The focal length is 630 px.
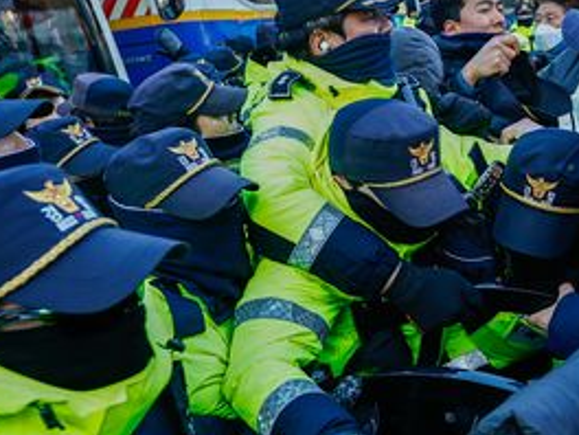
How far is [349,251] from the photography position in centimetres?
201

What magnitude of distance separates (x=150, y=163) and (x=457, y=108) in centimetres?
218

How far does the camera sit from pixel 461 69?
4556 mm

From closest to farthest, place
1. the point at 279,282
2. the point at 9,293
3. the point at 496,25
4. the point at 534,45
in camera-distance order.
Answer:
1. the point at 9,293
2. the point at 279,282
3. the point at 496,25
4. the point at 534,45

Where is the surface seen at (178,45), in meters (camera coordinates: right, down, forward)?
(-1.05, -1.71, 6.74)

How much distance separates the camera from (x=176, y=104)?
11.7 feet

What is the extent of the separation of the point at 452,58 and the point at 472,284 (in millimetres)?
3253

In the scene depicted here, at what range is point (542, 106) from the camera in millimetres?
4469

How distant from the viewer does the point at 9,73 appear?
4.66 m

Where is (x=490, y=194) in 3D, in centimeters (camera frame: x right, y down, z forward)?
(82, -9, 246)

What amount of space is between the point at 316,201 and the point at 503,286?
0.73 meters

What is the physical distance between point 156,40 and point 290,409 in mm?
6023

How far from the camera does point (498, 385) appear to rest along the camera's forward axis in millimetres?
1536

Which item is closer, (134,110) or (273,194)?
(273,194)

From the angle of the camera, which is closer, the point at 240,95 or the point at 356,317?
the point at 356,317

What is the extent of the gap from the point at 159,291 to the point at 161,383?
0.63 meters

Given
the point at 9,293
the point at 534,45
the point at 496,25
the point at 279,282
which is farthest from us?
the point at 534,45

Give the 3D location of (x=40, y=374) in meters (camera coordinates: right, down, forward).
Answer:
(-0.47, 0.31, 1.31)

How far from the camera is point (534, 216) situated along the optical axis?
193cm

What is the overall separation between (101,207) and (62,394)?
270 cm

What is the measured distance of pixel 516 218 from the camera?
1966mm

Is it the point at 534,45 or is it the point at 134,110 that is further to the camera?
the point at 534,45

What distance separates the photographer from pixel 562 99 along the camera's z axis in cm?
440
